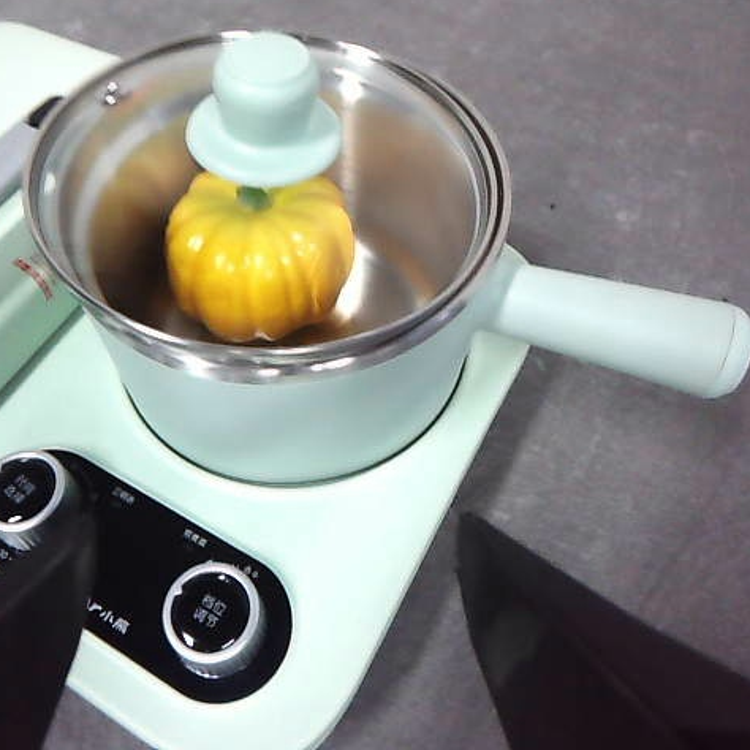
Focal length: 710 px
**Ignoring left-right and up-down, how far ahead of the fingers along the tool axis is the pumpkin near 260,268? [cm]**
About 16.9 centimetres.

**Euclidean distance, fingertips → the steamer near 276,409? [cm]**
About 10.3 centimetres.

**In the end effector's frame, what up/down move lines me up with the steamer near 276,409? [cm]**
Down by 2.1 centimetres.

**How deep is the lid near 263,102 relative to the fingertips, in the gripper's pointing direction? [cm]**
About 11.5 centimetres.

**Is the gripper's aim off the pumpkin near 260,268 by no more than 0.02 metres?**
Yes.

